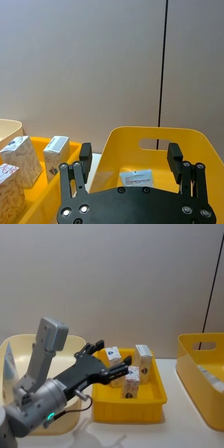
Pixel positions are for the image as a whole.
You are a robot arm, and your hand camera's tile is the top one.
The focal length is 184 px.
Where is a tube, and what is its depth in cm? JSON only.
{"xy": [136, 178], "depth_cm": 42.6}
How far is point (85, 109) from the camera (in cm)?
49.0
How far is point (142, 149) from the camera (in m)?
0.443
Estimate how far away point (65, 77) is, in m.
0.466
